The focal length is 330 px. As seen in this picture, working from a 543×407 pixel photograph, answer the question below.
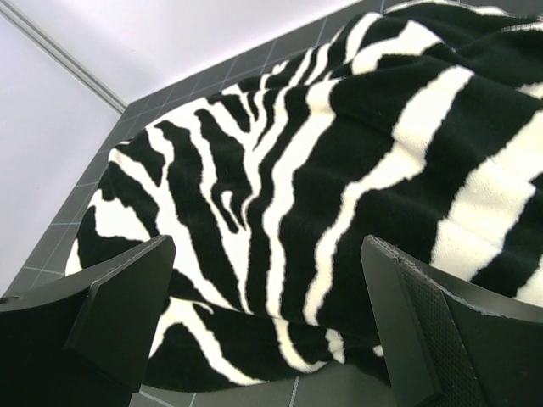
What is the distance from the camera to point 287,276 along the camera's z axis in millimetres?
217

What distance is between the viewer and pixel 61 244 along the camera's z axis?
2.242 ft

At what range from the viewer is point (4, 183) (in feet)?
2.50

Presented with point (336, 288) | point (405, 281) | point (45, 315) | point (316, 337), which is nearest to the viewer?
point (45, 315)

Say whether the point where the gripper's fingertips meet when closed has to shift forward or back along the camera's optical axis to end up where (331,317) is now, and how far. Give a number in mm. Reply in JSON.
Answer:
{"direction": "forward", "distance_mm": 43}

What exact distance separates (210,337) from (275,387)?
0.246ft

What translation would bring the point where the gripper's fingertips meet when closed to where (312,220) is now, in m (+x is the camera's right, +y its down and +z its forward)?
(0.028, -0.007, 0.065)

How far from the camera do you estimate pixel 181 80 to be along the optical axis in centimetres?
82.4

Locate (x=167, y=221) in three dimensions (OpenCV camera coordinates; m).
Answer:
(-0.102, 0.018, 0.322)

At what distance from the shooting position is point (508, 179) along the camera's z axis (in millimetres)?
168

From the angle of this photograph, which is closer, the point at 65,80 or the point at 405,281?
the point at 405,281

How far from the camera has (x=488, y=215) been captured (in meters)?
0.17

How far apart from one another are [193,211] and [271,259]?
11.1cm

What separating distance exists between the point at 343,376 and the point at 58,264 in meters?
0.61

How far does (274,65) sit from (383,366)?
1.666 feet

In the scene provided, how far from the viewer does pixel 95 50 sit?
84.5 centimetres

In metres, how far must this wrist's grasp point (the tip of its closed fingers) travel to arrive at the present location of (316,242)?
0.07

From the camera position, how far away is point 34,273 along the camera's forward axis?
0.68 meters

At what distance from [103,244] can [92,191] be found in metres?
0.43

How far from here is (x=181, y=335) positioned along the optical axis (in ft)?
1.08

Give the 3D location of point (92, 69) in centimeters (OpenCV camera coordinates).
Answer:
(-49.6, -37.0, 90.7)

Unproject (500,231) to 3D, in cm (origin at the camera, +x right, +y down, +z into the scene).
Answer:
(11.4, 1.4, 16.5)

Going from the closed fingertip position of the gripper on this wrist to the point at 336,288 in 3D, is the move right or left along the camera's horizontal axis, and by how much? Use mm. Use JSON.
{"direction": "right", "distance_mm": 39}

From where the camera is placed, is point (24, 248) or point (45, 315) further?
point (24, 248)

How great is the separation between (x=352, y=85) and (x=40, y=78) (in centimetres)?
92.3

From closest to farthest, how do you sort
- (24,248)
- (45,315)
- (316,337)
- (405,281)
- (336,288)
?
(45,315)
(405,281)
(336,288)
(316,337)
(24,248)

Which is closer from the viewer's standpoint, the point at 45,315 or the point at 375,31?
the point at 45,315
